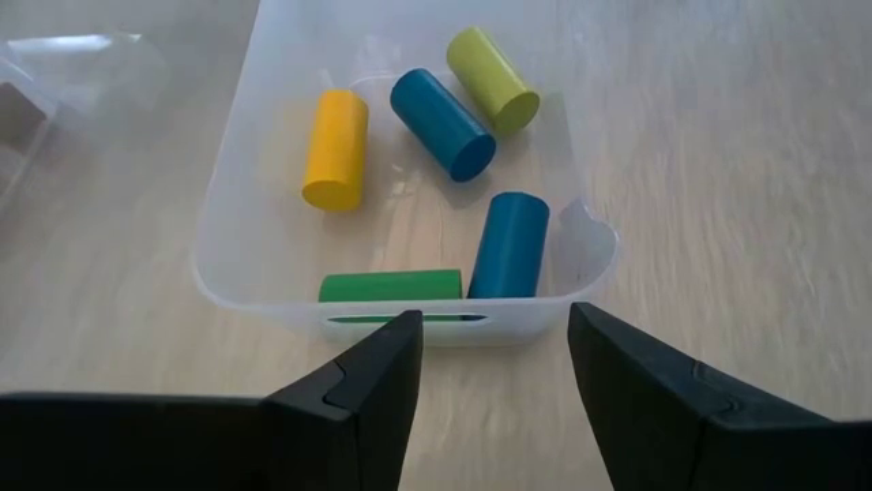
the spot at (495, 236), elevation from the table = 3.1 cm.
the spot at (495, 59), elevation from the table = 3.4 cm.
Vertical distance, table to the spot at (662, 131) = 0.0 cm.
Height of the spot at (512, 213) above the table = 3.2 cm.
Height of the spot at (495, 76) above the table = 3.4 cm.
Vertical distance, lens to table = 20.4 cm.
